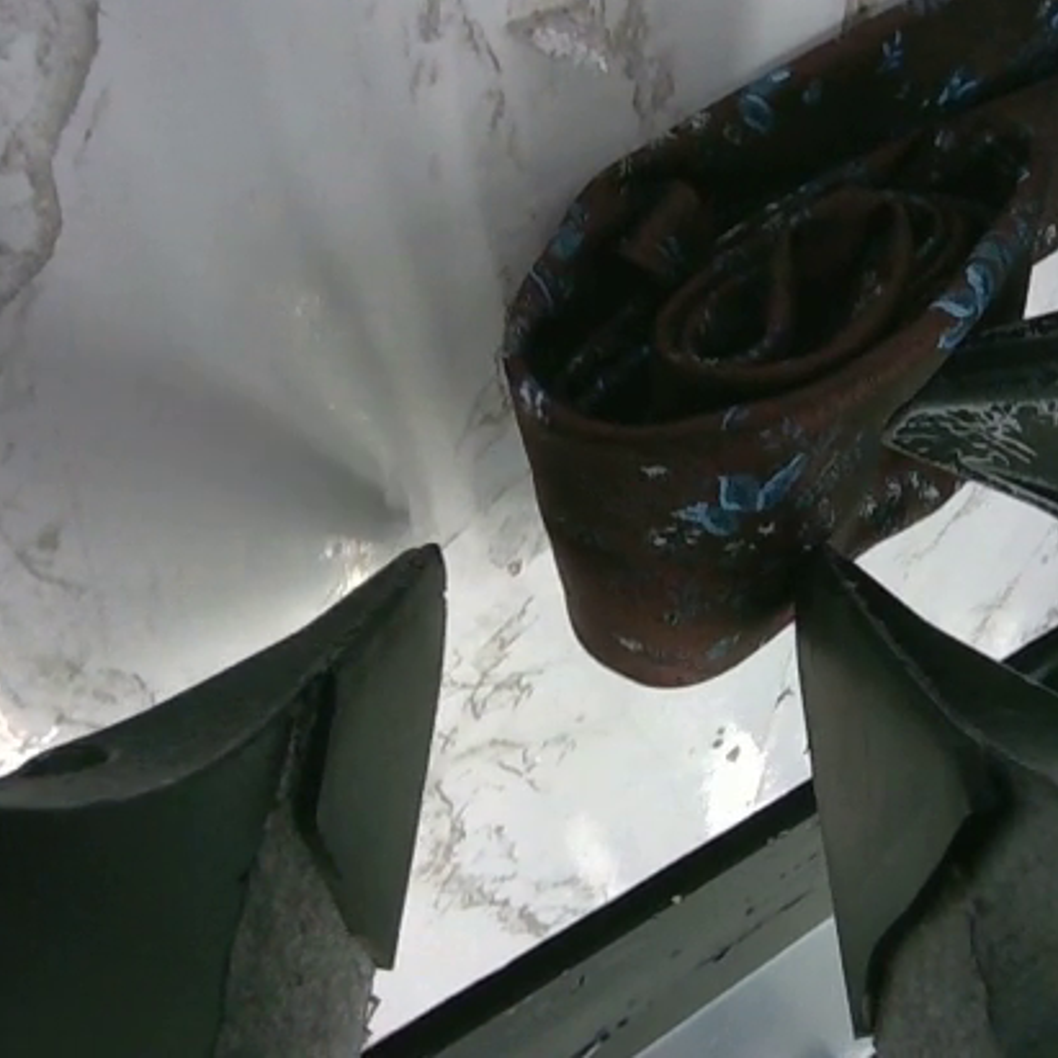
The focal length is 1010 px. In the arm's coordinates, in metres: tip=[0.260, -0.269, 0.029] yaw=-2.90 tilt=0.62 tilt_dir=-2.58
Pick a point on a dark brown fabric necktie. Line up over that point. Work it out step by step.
Dark brown fabric necktie: pixel (745, 297)
Going straight down, the gripper lands at: (619, 571)
Offset right in the image ≈ 0.018 m
Offset up in the image ≈ 0.042 m
Image right, in the arm's axes = (cos(yaw), sin(yaw)) = (cos(-2.90), sin(-2.90)) = (-0.971, -0.239)
Image up, in the arm's axes = (-sin(yaw), cos(yaw)) = (0.239, -0.971)
Move = offset right × image right + offset up × image up = 0.018 × (-0.971, -0.239) + 0.042 × (0.239, -0.971) = (-0.007, -0.045) m
Goal = tip + move = (0.260, -0.269) + (-0.007, -0.045) = (0.253, -0.314) m
Distance to move = √((-0.007)² + (-0.045)²) = 0.046 m
Lined up to begin with (within 0.02 m)? 0.046 ≥ 0.02, so no
